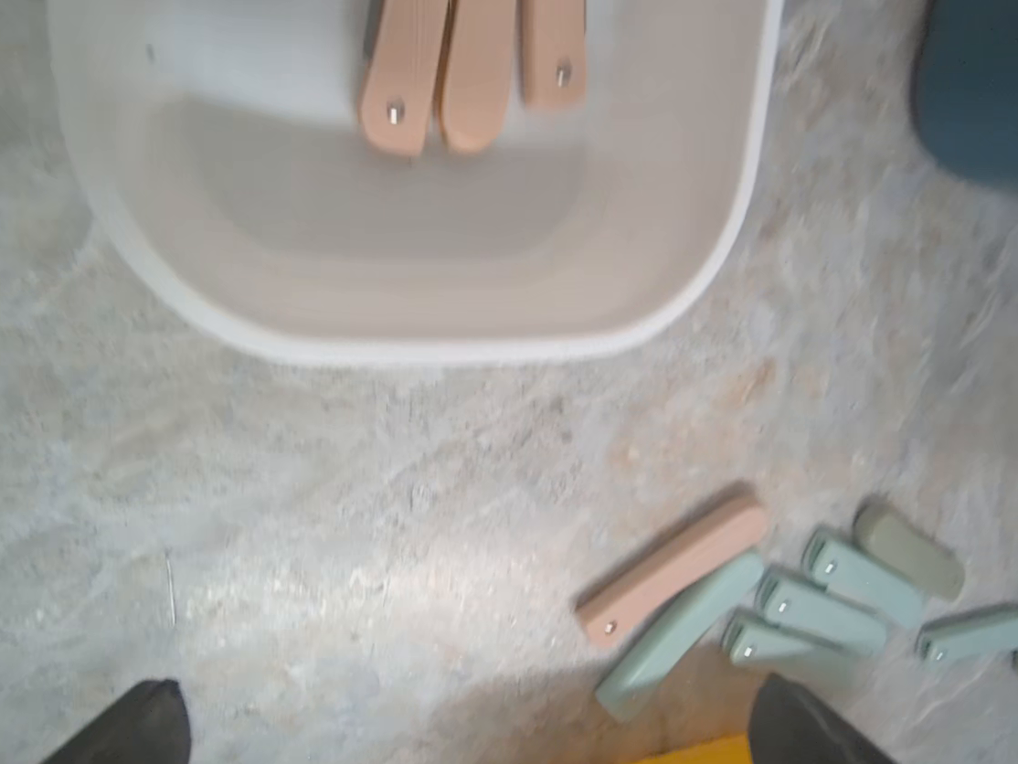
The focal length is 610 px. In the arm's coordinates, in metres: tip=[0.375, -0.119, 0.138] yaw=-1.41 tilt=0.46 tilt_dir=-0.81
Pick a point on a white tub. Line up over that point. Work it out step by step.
White tub: pixel (323, 250)
Where the gripper would land: (335, 434)
Offset right in the image ≈ -0.003 m
Offset up in the image ≈ 0.058 m
Image right, in the arm's axes = (cos(yaw), sin(yaw)) = (cos(-1.41), sin(-1.41)) = (0.160, -0.987)
Image up, in the arm's axes = (-sin(yaw), cos(yaw)) = (0.987, 0.160)
Move = offset right * image right + offset up * image up = -0.003 * (0.160, -0.987) + 0.058 * (0.987, 0.160) = (0.057, 0.012) m
Goal = tip + move = (0.375, -0.119) + (0.057, 0.012) = (0.432, -0.107) m
Distance to move = sqrt(0.057^2 + 0.012^2) = 0.058 m
Lined up already (within 0.02 m)? 0.058 >= 0.02, so no
